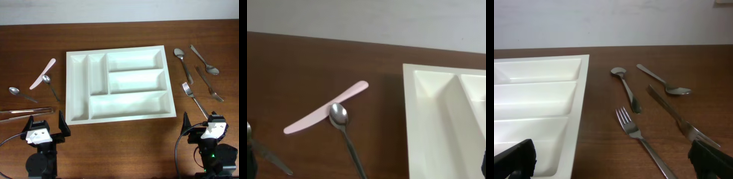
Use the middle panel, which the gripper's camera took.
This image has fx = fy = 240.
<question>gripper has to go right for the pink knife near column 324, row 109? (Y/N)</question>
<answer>N</answer>
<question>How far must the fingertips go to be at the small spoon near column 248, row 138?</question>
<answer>28.7 cm</answer>
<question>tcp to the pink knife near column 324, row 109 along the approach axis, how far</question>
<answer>24.5 cm</answer>
